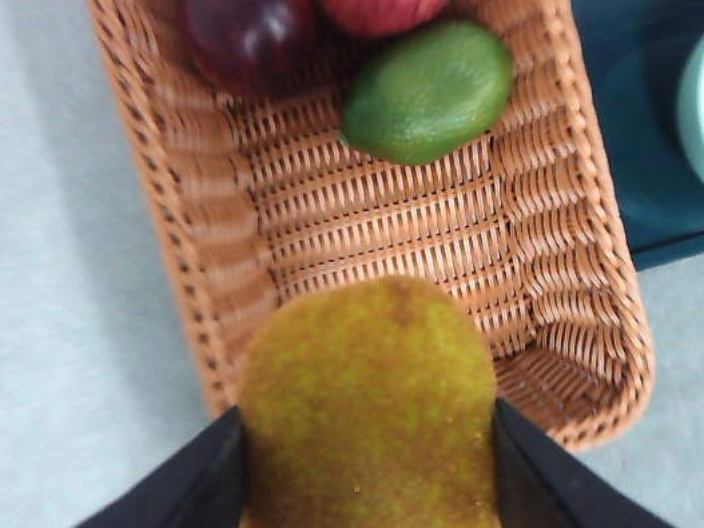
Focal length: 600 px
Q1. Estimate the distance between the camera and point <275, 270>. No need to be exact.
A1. It's 32 centimetres away.

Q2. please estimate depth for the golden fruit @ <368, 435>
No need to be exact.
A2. That's 11 centimetres.

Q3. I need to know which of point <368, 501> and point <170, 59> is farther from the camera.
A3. That would be point <170, 59>.

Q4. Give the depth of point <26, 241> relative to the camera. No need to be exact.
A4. Depth: 33 centimetres.

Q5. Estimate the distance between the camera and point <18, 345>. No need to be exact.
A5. Roughly 33 centimetres.

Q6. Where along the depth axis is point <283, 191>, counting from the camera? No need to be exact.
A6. I'd estimate 31 centimetres.

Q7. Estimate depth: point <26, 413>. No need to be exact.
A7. About 33 centimetres from the camera.

